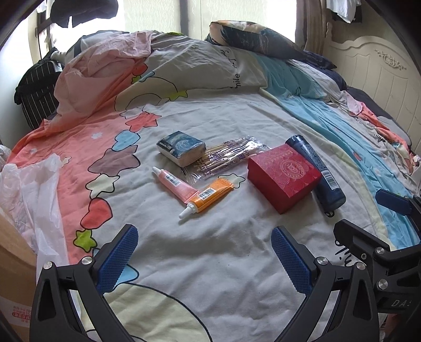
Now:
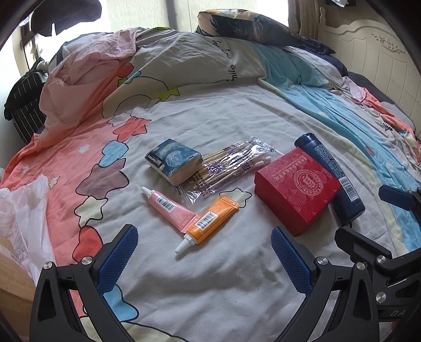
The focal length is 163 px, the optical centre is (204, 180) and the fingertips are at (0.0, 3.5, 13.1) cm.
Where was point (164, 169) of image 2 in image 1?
[174, 152]
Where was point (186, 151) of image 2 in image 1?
[193, 140]
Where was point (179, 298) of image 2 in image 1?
[178, 260]
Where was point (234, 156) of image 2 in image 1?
[232, 148]
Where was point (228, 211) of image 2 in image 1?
[224, 189]
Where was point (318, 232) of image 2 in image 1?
[301, 212]
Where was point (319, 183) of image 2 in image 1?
[301, 170]
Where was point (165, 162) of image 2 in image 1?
[175, 147]
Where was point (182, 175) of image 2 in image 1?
[189, 158]
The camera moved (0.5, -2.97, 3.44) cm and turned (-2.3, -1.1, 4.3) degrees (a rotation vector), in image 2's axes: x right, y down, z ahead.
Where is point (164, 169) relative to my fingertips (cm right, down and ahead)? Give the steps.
Match in image 1: (174, 152)
Lens distortion: small
Corrected for the turn = (174, 152) rotated by (2.3, 1.1, -4.3) degrees = (175, 148)
Parallax in y = 148 - 169 = -21 px
Pixels from centre = 148 - 180 = -32 px
Depth = (focal length * move down - pixels from centre * move ahead) / parallax = (163 * (-2.97) - (-32) * 3.44) / (-21) = (-484.11 - (-110.08)) / (-21) = -374.03 / (-21) = 17.8 cm
Right of the camera = (x - centre x) * depth / focal length = (164 - 204) * 17.8 / 163 = -4.4 cm
Down from the camera = (y - centre y) * depth / focal length = (169 - 180) * 17.8 / 163 = -1.2 cm
From the fingertips = (right, down, depth) - fingertips = (-4.4, -1.2, 17.8) - (0.0, 3.5, 13.1) = (-4.4, -4.7, 4.7) cm
Is that point where the fingertips would close? no
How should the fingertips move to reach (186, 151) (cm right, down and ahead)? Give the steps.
Match in image 1: (193, 140)
Lens distortion: small
Corrected for the turn = (193, 140) rotated by (2.3, 1.1, -4.3) degrees = (193, 134)
Parallax in y = 134 - 151 = -17 px
Pixels from centre = 134 - 180 = -46 px
Depth = (focal length * move down - pixels from centre * move ahead) / parallax = (163 * (-2.97) - (-46) * 3.44) / (-17) = (-484.11 - (-158.24)) / (-17) = -325.87 / (-17) = 19.2 cm
Right of the camera = (x - centre x) * depth / focal length = (186 - 204) * 19.2 / 163 = -2.1 cm
Down from the camera = (y - centre y) * depth / focal length = (151 - 180) * 19.2 / 163 = -3.4 cm
From the fingertips = (right, down, depth) - fingertips = (-2.1, -3.4, 19.2) - (0.0, 3.5, 13.1) = (-2.1, -6.9, 6.1) cm
Is that point where the fingertips would close? no
